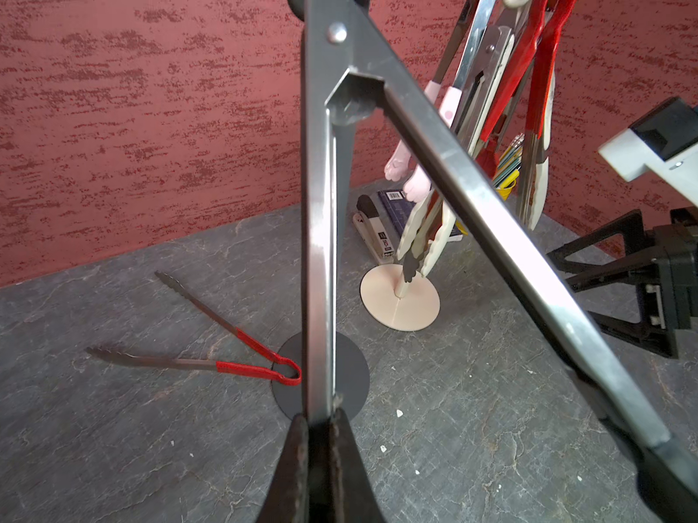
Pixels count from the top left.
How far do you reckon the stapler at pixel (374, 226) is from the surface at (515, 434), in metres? Approx. 0.373 m.
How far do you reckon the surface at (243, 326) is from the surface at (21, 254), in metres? Approx. 0.418 m.
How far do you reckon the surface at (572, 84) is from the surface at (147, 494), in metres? Approx. 1.011 m.
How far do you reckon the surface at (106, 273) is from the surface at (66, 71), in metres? Approx. 0.301 m.
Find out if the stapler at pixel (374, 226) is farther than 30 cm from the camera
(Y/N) Y.
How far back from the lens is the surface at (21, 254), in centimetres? Approx. 45.5 cm.
